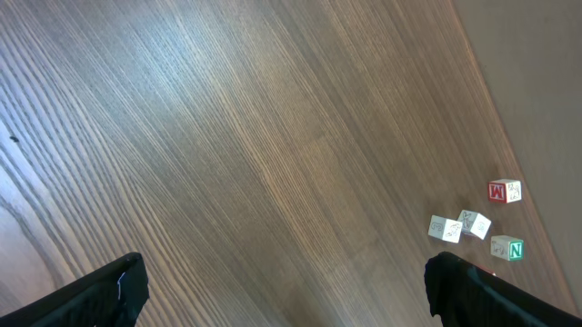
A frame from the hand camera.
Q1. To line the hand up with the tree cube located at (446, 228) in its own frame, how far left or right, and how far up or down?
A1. right 0.214 m, then down 0.188 m

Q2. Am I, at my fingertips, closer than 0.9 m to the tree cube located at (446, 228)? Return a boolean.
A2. true

